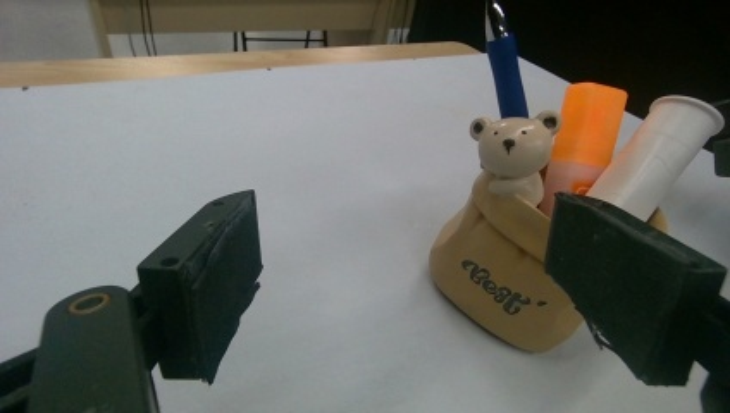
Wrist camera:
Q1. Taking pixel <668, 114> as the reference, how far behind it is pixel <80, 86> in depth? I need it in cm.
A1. roughly 15.0 centimeters

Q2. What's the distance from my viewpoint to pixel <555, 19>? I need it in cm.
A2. roughly 103.0 centimeters

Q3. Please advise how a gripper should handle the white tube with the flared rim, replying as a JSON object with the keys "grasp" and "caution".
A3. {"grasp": "Close the jaws gently around the exposed part of the tube, below its rim, and draw it out along its own axis.", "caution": "Avoid squeezing hard or knocking the neighbouring items."}

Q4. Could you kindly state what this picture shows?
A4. The picture shows a tan, sack-shaped holder decorated with a bear and containing several items, standing on a white surface with dark gripper jaws in the foreground.

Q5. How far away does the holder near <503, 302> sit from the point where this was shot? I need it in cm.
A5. roughly 17.1 centimeters

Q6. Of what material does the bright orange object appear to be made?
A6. It appears to be made of plastic.

